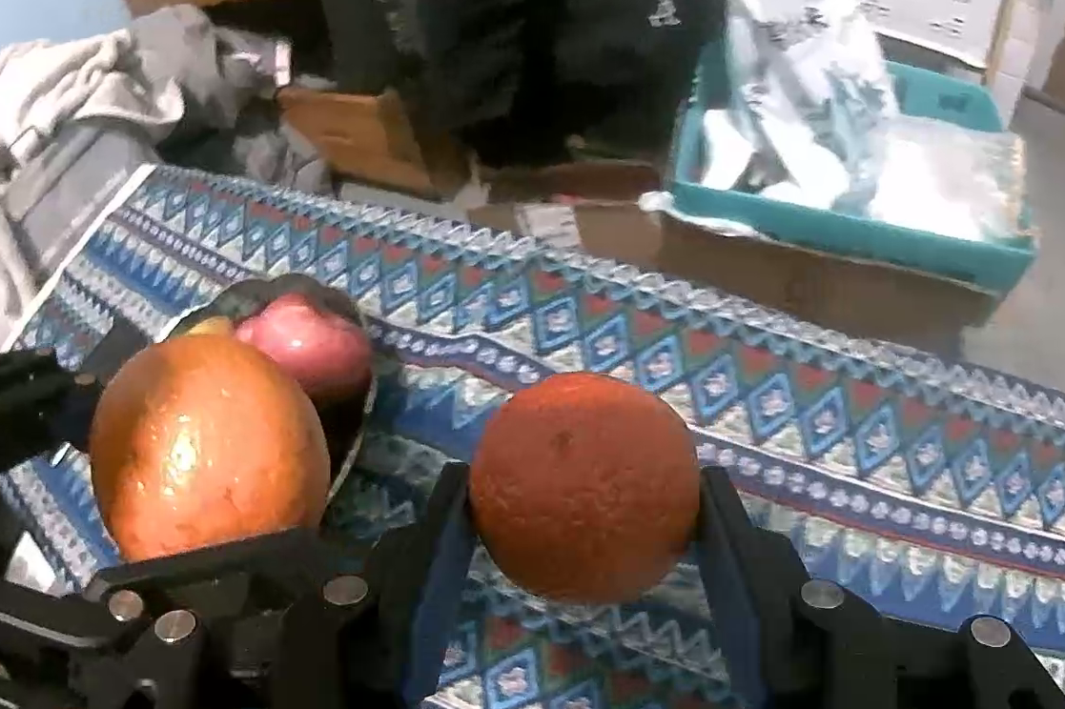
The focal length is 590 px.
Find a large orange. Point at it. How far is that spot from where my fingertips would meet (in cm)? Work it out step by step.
Where the fingertips would meet: pixel (587, 496), depth ≈ 12.9 cm
Large orange: pixel (583, 473), depth ≈ 9.6 cm
Ahead = object depth - fingertip depth = 9.6 - 12.9 = -3.3 cm
Right of the fingertips ≈ -0.1 cm
Down from the fingertips ≈ -1.4 cm
Distance = sqrt(ahead^2 + right^2 + down^2) = sqrt((-3.3)^2 + (-0.1)^2 + (-1.4)^2) = 3.6 cm
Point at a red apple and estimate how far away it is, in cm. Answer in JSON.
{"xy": [313, 343], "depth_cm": 29.6}
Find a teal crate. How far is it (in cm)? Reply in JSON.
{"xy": [986, 266], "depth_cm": 43.9}
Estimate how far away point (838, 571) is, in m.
0.296
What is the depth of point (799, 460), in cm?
33.1
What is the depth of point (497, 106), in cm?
61.8
